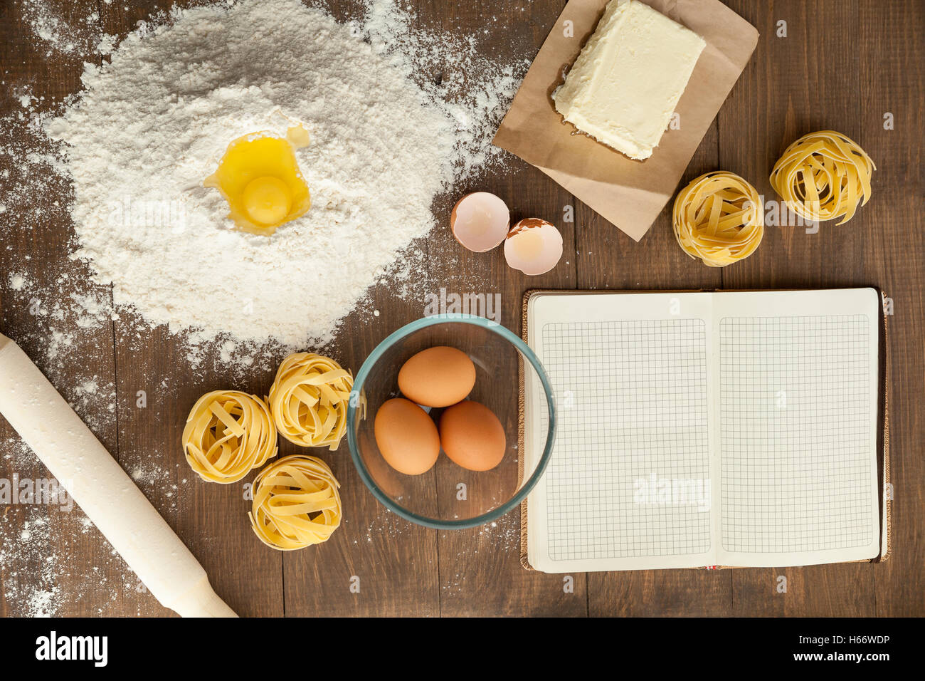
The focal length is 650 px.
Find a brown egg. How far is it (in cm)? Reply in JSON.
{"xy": [406, 437], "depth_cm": 42.2}
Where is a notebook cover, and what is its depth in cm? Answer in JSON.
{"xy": [881, 406], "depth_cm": 51.0}
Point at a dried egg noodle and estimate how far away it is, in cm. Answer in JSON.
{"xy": [823, 176], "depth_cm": 48.5}
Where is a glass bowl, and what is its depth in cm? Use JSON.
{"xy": [491, 388], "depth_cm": 44.8}
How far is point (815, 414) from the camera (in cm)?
50.7
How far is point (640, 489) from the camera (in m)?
0.502
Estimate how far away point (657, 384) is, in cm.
50.0
